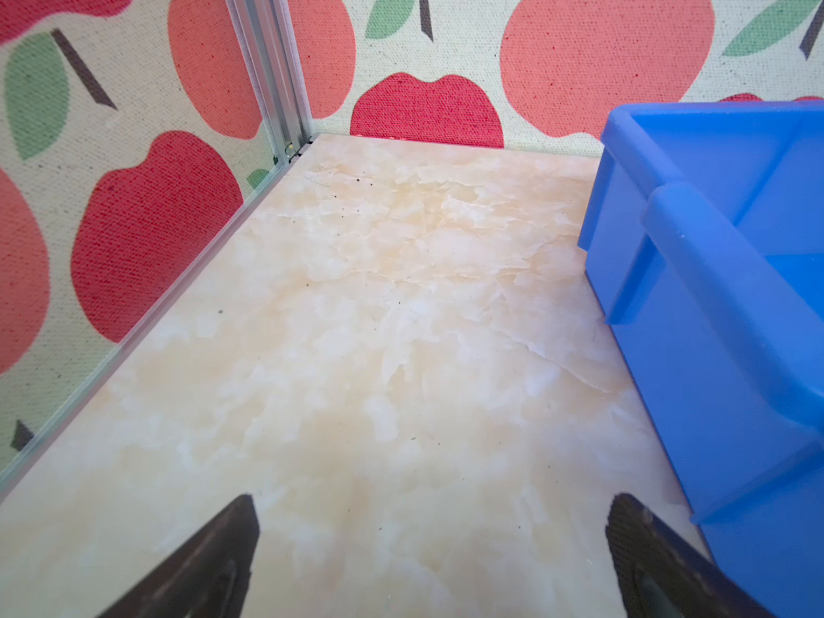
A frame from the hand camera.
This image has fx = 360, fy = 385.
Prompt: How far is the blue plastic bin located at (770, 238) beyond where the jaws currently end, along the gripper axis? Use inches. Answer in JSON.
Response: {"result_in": 6.8}

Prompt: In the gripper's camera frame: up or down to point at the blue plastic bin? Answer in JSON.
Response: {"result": "up"}

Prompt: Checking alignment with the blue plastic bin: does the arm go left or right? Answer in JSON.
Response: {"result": "right"}

